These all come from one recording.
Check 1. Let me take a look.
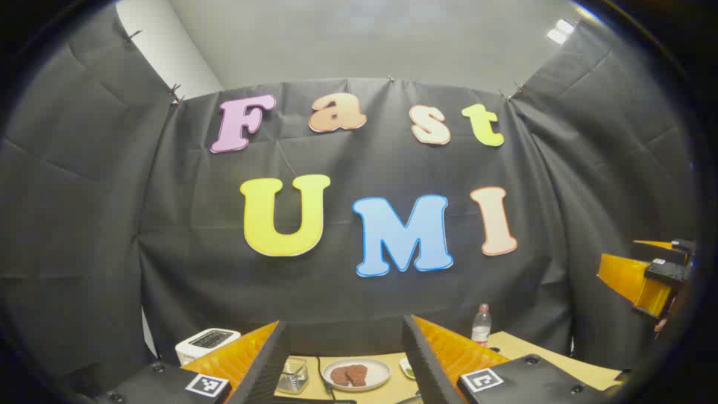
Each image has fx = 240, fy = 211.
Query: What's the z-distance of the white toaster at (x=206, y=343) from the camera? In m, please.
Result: 0.445
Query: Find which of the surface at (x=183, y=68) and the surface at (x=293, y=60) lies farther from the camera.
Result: surface at (x=293, y=60)
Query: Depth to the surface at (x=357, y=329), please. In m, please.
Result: 0.767
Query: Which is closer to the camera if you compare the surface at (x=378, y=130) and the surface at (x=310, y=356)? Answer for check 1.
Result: surface at (x=310, y=356)
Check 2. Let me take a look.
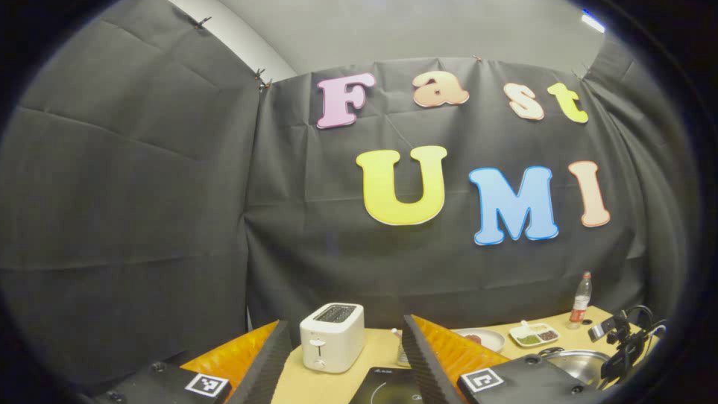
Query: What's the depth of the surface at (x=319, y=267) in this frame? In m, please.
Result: 0.924
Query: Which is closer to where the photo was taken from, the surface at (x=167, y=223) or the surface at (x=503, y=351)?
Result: surface at (x=503, y=351)
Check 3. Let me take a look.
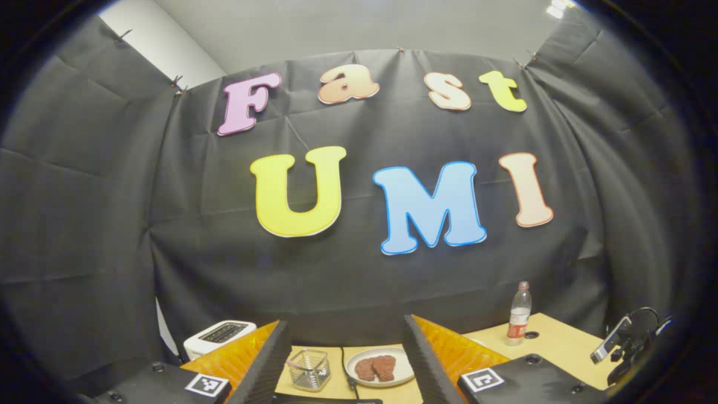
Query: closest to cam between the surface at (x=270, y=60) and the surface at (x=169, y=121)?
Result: surface at (x=169, y=121)
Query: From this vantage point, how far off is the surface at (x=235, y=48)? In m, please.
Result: 1.877
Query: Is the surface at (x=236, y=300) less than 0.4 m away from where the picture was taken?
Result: no
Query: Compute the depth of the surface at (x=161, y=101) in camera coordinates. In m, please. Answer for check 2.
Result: 0.545
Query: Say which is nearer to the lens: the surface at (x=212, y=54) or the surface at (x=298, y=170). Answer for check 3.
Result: surface at (x=298, y=170)
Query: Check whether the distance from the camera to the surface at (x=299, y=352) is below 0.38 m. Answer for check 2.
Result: no
